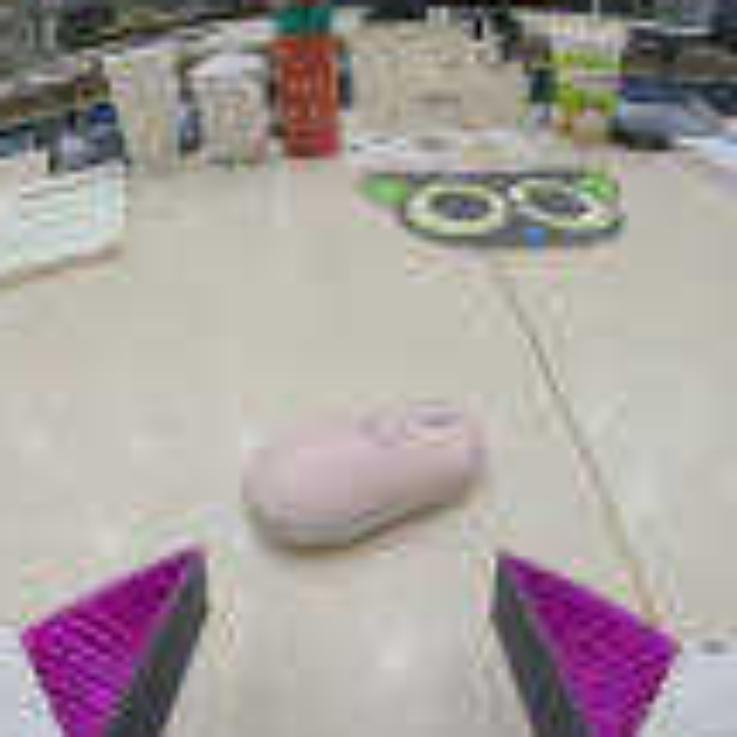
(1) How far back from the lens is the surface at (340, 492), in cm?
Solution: 23.4 centimeters
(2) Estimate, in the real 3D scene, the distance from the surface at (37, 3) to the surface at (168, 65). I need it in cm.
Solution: 503.0 centimeters
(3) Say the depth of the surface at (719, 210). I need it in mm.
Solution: 505 millimeters
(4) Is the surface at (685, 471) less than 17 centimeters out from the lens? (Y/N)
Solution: N
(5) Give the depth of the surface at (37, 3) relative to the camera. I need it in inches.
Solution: 151.6 inches
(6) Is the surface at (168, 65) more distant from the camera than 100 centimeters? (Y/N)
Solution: N
